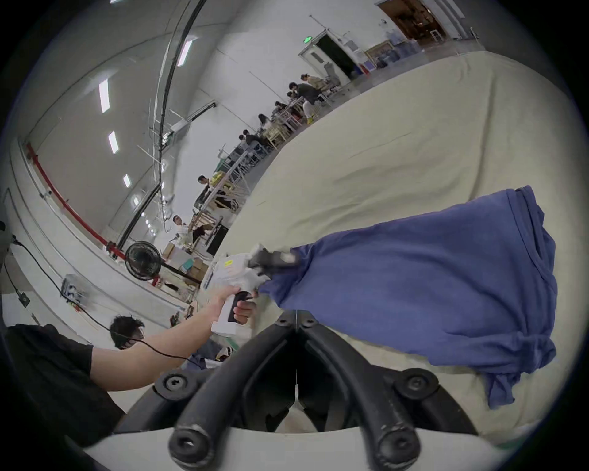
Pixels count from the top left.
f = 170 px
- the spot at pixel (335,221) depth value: 0.40 m
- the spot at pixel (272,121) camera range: 4.77 m
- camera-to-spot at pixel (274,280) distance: 0.39 m
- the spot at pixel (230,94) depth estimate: 6.13 m
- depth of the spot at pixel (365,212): 0.34 m
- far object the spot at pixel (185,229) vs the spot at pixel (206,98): the spot at pixel (206,98)
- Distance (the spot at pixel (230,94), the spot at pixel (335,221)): 9.31 m
